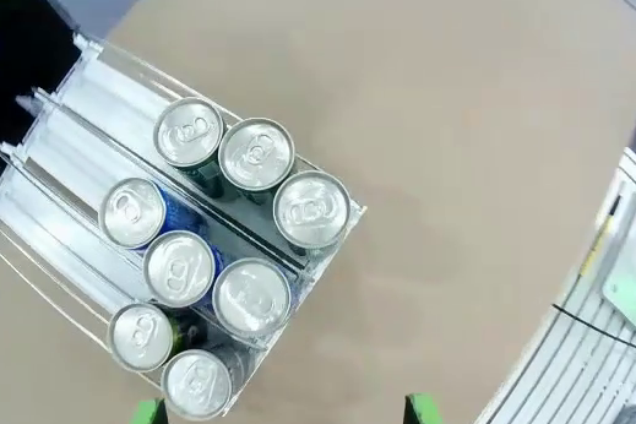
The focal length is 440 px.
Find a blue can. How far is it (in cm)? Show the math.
Location: (136, 210)
Edge pixels: (131, 248), (168, 194)
Span in pixels = sqrt((168 - 131)^2 + (248 - 194)^2) = 65 px
Physical span ≈ 4.5 cm
Distance from the camera = focal length * physical span / span in pixels = 440 * 4.5 / 65 = 30.5 cm
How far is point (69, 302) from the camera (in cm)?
44.0
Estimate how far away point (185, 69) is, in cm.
44.2
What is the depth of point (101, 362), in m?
0.436
